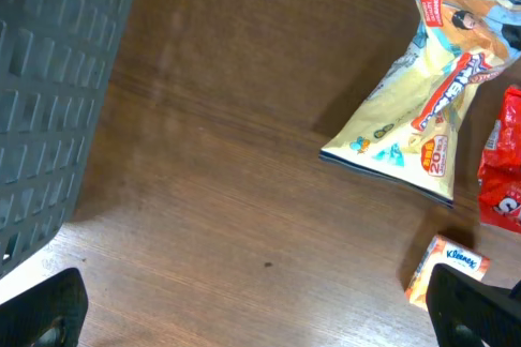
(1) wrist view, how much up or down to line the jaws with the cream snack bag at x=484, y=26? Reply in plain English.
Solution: Looking through the wrist camera, the vertical separation between the gripper's forward line and the cream snack bag at x=484, y=26 is 2.0 inches up.
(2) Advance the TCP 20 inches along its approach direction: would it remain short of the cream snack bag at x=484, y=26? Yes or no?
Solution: No
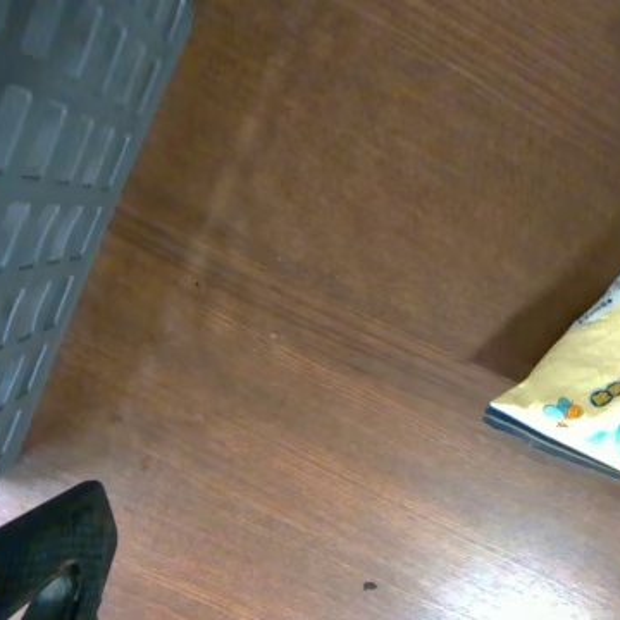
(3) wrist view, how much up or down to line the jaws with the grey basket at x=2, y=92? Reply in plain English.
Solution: Looking through the wrist camera, the vertical separation between the gripper's forward line and the grey basket at x=2, y=92 is 2.3 inches up.
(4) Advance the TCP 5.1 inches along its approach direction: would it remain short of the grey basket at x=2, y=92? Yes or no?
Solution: No
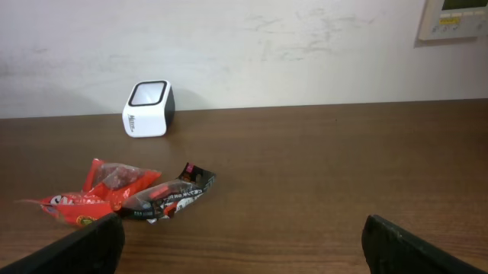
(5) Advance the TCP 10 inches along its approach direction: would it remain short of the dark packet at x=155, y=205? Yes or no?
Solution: No
